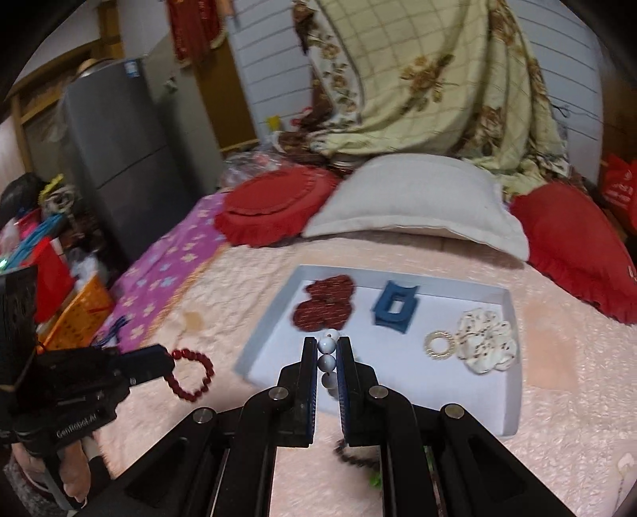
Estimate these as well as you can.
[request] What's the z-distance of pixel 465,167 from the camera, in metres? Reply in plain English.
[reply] Pixel 465,167 is at a depth of 0.413m.
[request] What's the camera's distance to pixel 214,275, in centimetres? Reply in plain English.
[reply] Pixel 214,275 appears at a camera distance of 49.8cm.
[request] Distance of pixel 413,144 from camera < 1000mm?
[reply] yes
